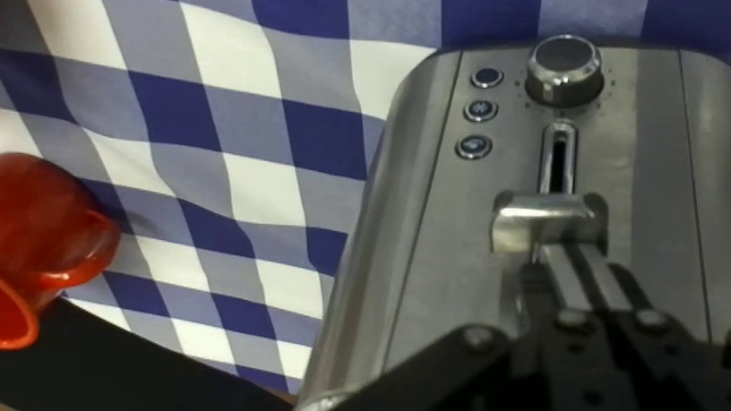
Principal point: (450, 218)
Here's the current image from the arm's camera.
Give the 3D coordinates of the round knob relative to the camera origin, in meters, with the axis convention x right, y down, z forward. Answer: (0.037, -0.048, 0.212)
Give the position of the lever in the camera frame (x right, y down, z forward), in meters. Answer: (0.024, 0.000, 0.167)
